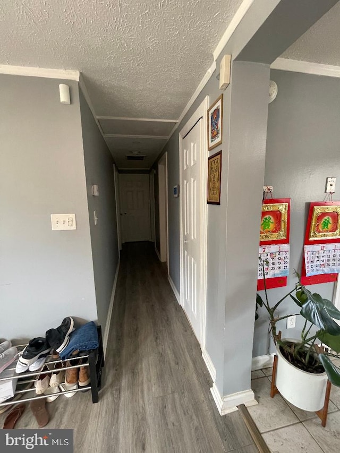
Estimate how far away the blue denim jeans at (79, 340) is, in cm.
130.7
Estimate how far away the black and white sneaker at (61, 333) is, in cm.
133.4
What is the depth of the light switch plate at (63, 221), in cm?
135.4
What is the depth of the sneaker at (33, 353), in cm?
125.2
